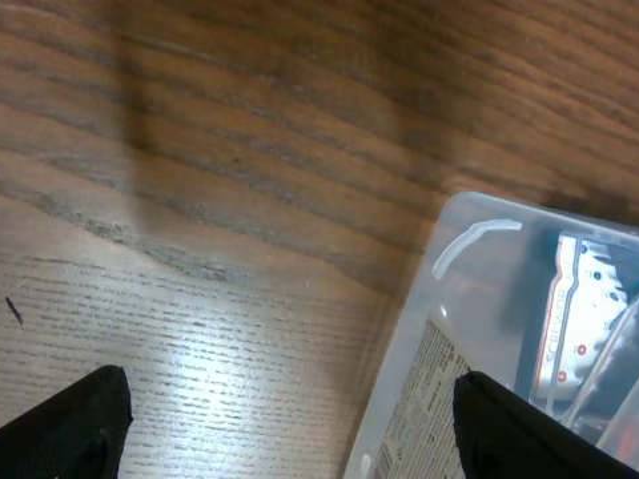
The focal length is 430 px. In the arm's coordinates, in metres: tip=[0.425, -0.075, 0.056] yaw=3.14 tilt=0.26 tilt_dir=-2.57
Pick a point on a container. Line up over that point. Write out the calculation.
Container: at (567, 298)
Where the gripper would land: (253, 278)
Gap right in the picture ≈ 0.133 m
Gap up in the picture ≈ -0.018 m
Picture right, in the arm's axes = (cos(yaw), sin(yaw)) = (cos(3.14), sin(3.14)) = (-1.000, 0.002)
Picture up, in the arm's axes = (-sin(yaw), cos(yaw)) = (-0.002, -1.000)
Move = gap right × picture right + gap up × picture up = 0.133 × (-1.000, 0.002) + (-0.018) × (-0.002, -1.000) = (-0.133, 0.018) m
Goal = tip + move = (0.425, -0.075) + (-0.133, 0.018) = (0.292, -0.057) m
Length of the move = √((-0.133)² + 0.018²) = 0.134 m
Lined up already (within 0.02 m)? 0.134 ≥ 0.02, so no
